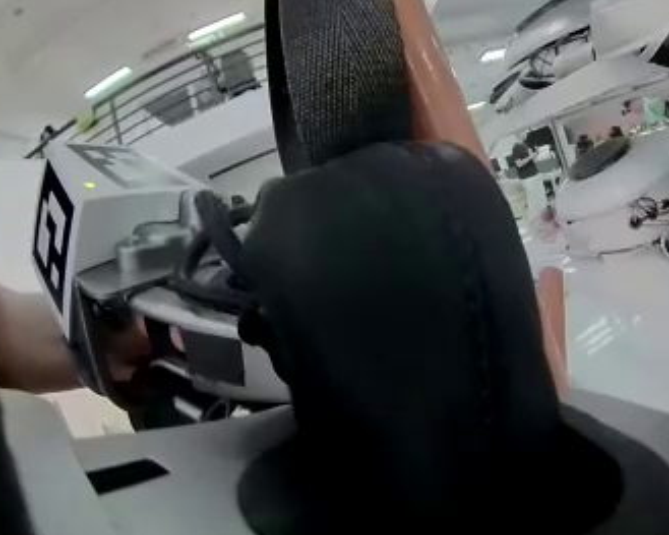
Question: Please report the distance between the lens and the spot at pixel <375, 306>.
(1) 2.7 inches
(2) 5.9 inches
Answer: (1)

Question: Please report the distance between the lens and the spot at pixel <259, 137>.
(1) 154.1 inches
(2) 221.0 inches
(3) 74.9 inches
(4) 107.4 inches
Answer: (1)

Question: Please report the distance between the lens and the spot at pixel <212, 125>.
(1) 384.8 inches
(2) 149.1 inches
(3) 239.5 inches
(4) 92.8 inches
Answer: (2)

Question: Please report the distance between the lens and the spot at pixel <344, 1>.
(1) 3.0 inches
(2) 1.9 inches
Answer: (1)

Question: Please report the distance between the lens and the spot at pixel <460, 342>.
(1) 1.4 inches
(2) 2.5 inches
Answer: (2)

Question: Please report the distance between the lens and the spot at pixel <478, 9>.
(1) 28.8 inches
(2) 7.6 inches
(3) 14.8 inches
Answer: (1)

